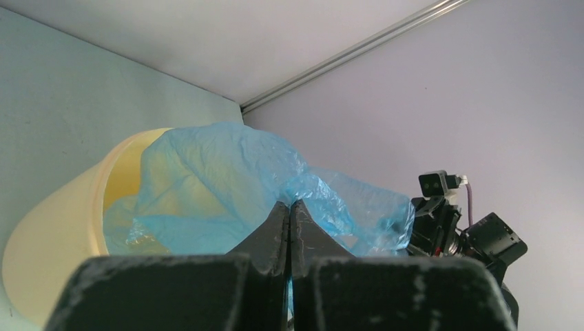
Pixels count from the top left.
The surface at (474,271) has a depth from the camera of 3.2 centimetres.
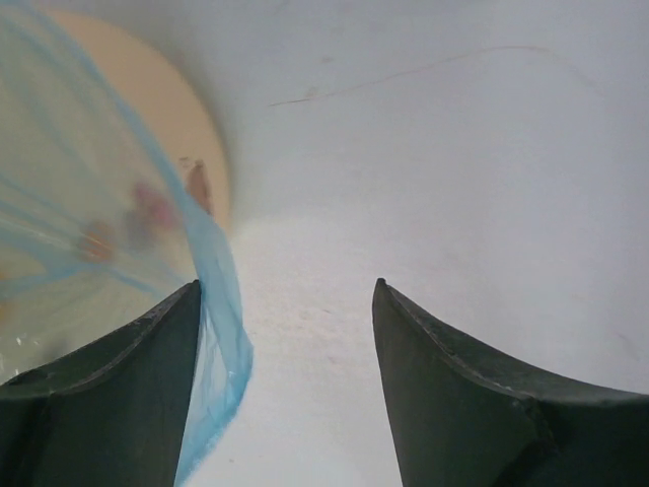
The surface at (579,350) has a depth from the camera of 26.5 centimetres.
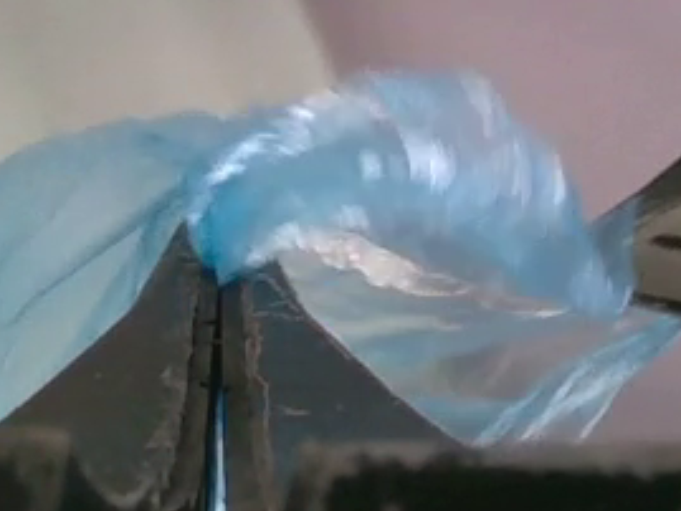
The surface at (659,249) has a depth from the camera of 37.7 centimetres.
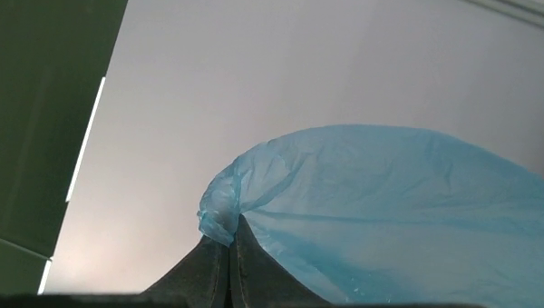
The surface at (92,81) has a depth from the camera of 107.1 centimetres.
